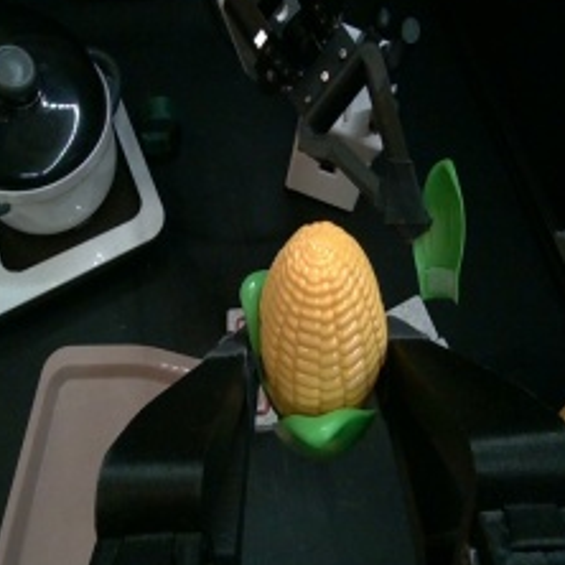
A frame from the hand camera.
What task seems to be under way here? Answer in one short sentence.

Robot arms seem to be peeling the husk off a toy ear of corn.

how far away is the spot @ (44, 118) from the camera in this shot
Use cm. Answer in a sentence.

The image puts the spot @ (44, 118) at a depth of 29.0 centimetres.

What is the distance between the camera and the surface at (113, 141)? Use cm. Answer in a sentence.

Measured from the camera, the surface at (113, 141) is 33.1 centimetres away.

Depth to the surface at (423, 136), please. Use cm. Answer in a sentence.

Along the camera's viewing axis, the surface at (423, 136) is 50.4 centimetres out.

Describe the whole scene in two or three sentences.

A gripper in the foreground holds a yellow toy corn cob with green pieces at its base and side, while another robot arm holds a separate green husk piece. A white pot with a dark lid sits at the upper left, and a pinkish-beige tray lies at the lower left. The surface underneath is dark.

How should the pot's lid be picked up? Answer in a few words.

By the knob on top.

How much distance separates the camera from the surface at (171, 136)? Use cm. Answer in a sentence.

The depth at the surface at (171, 136) is 41.9 centimetres.

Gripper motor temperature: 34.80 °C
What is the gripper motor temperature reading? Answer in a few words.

34.80 °C

